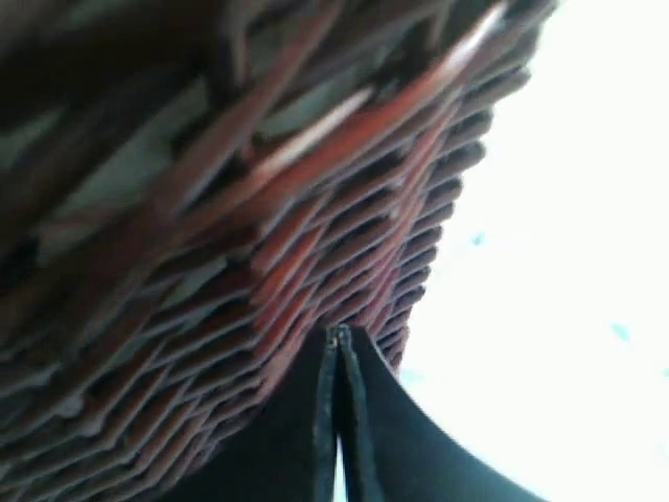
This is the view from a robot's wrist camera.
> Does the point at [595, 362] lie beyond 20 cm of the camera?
yes
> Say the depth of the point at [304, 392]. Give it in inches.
3 in
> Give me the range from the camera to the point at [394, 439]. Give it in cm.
7 cm
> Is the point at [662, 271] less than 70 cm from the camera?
yes
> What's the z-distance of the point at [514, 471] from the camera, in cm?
25 cm
